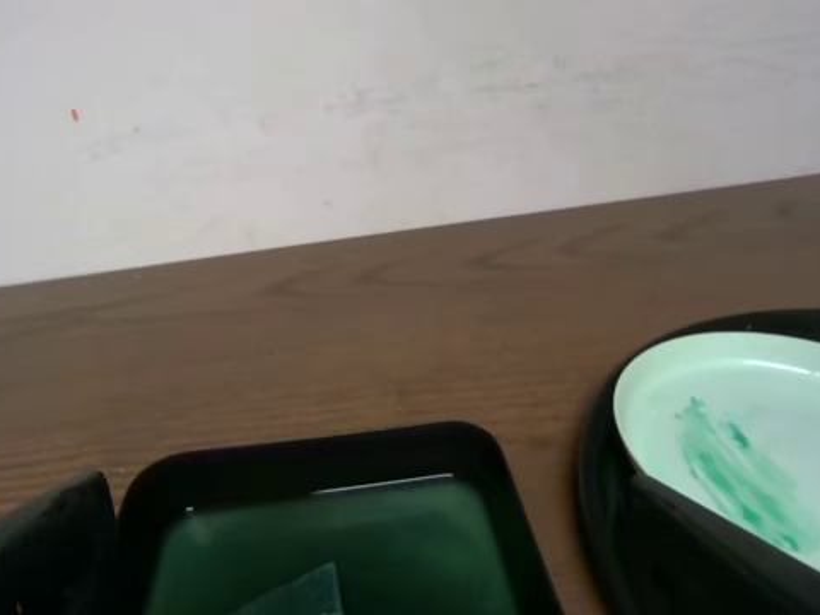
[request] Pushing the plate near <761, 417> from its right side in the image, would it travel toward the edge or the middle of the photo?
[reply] the middle
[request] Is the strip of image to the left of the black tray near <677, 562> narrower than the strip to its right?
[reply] no
